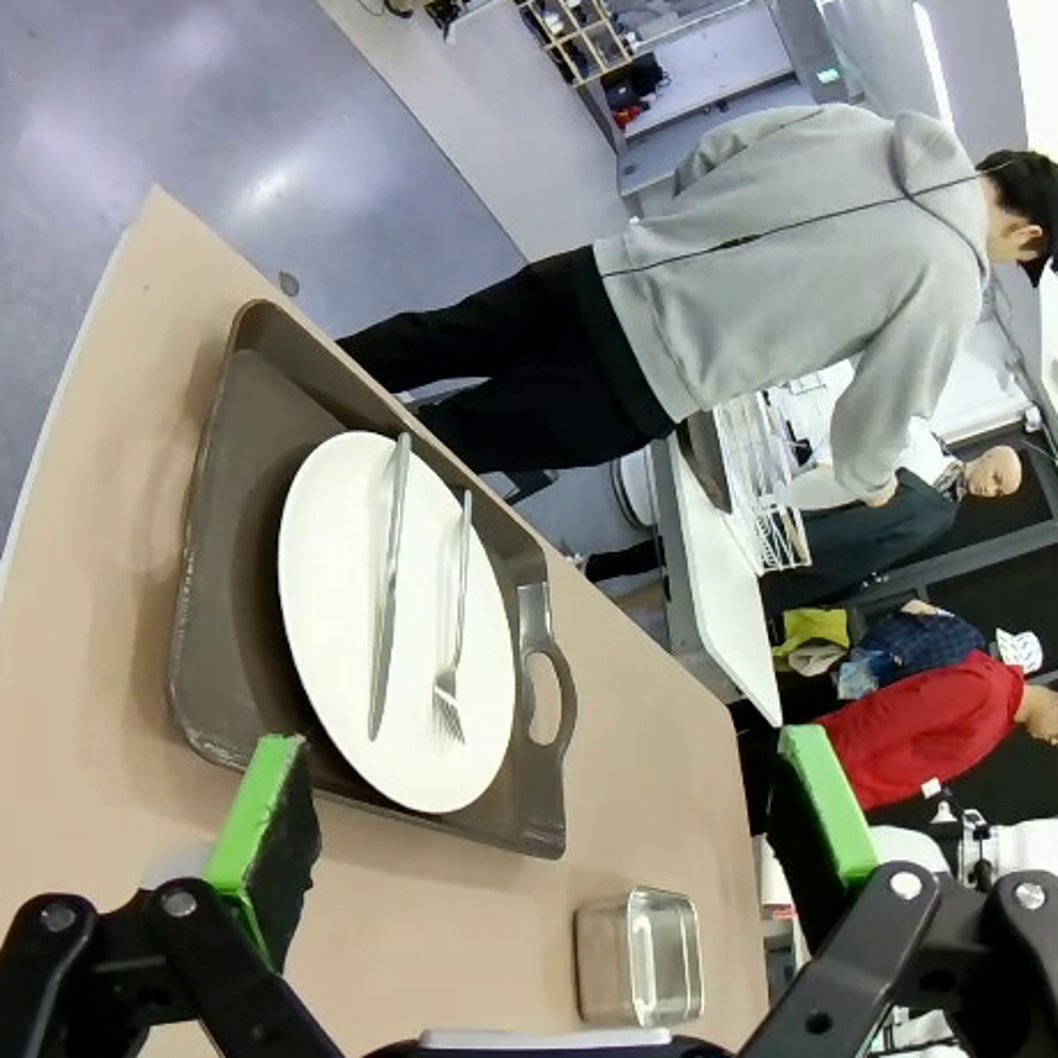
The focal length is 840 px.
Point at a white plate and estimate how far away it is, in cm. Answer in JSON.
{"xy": [336, 509], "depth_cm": 51.2}
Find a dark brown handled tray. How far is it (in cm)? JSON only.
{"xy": [286, 394], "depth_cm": 52.3}
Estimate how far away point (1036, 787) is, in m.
3.56
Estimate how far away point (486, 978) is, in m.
0.52
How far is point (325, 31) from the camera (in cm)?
254.6
